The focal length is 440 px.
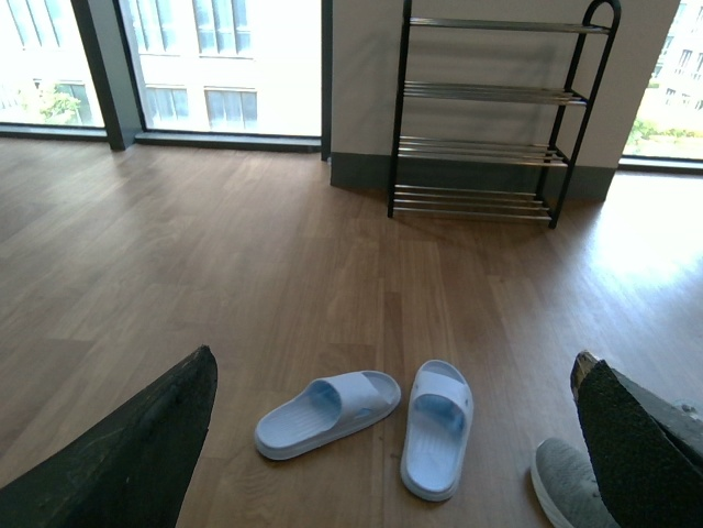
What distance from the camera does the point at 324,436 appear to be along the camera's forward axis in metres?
0.653

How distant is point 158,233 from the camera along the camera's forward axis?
47.33 inches

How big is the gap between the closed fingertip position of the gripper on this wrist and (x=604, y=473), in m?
0.049

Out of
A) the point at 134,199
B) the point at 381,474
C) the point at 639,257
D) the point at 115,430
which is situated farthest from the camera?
the point at 134,199

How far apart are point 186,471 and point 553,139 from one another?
1.570 meters

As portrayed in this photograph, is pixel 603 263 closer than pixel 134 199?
Yes

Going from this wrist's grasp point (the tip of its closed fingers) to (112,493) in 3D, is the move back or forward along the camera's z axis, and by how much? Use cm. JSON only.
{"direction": "back", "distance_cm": 3.7}

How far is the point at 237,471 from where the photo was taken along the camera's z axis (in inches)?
24.08

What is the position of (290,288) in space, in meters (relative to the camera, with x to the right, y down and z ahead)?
(-0.134, 0.042, 0.976)

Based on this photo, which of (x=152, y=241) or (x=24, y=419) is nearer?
(x=24, y=419)

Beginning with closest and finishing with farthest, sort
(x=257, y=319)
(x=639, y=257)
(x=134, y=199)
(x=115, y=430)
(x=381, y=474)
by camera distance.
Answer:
1. (x=115, y=430)
2. (x=381, y=474)
3. (x=257, y=319)
4. (x=639, y=257)
5. (x=134, y=199)

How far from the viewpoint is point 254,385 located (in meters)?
0.736

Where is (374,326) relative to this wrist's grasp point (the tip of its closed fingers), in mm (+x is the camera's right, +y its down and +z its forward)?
(38, 91, 771)

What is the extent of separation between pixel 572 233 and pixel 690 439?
4.265ft

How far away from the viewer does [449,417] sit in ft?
2.193

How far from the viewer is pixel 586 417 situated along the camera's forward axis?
94mm

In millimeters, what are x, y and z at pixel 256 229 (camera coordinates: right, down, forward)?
(-264, -113, 1228)

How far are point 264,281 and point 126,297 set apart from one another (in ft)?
0.963

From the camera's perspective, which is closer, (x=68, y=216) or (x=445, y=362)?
(x=445, y=362)

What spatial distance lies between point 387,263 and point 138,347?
22.59 inches

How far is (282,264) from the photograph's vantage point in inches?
41.89

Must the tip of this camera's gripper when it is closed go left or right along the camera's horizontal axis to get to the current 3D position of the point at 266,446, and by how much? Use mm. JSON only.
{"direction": "left", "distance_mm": 131}

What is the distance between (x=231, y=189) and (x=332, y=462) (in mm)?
1090

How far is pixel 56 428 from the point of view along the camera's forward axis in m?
0.651

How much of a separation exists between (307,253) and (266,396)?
469 mm

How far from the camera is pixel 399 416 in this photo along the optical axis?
69.8 cm

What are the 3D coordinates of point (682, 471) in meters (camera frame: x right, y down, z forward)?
(0.053, 0.032, 0.069)
